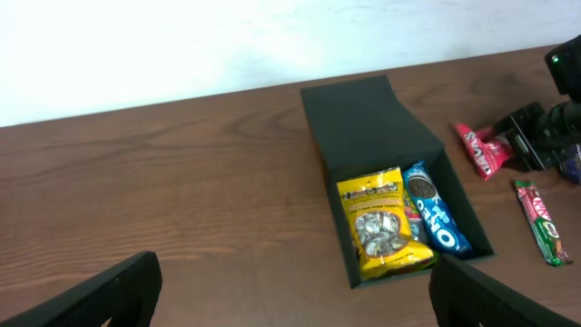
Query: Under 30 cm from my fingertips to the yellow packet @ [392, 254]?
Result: nope
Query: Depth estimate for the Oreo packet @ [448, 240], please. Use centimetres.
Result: 45.5 cm
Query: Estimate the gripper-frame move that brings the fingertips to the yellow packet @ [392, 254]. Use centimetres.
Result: 14.4 cm to the right, 23.3 cm down, 25.3 cm forward
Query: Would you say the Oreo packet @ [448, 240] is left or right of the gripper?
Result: right
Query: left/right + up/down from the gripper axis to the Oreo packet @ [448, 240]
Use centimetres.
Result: 24.2 cm to the right, 23.5 cm down
